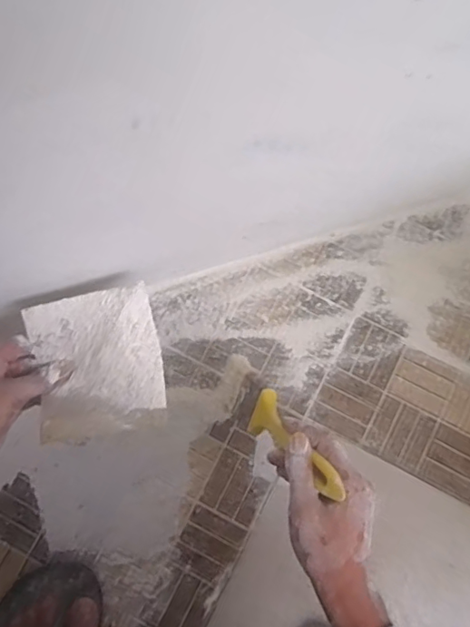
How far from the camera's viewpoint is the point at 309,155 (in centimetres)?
76.9

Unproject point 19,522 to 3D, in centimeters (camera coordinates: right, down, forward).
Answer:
(-23.5, 22.7, 59.1)

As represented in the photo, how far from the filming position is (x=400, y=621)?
0.594 m

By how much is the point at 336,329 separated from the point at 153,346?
227 millimetres

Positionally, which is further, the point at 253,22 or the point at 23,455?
the point at 253,22

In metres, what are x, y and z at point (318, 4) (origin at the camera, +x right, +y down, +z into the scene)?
(0.110, -0.405, 0.704)

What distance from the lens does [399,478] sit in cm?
63.7

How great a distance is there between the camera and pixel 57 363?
0.506m

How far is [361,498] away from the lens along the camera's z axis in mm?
430

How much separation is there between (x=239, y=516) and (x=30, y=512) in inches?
9.00

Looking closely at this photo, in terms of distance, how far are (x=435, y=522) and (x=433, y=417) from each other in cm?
11.9

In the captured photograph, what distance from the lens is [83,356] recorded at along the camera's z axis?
1.660ft

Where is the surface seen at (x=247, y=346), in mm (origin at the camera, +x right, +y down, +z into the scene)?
(14, 38, 622)

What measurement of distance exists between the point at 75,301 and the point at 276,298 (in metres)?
0.236

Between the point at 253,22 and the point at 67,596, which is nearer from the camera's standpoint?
the point at 67,596

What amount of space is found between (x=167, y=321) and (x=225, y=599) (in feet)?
1.005

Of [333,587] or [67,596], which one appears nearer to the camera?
[333,587]

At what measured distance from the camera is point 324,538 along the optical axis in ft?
1.356

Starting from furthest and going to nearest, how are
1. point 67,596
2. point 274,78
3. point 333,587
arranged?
1. point 274,78
2. point 67,596
3. point 333,587

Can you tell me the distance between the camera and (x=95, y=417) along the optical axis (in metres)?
0.493

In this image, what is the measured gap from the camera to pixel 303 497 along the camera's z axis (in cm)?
42.5

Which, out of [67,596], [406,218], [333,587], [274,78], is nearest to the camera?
[333,587]

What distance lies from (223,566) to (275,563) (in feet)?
0.183
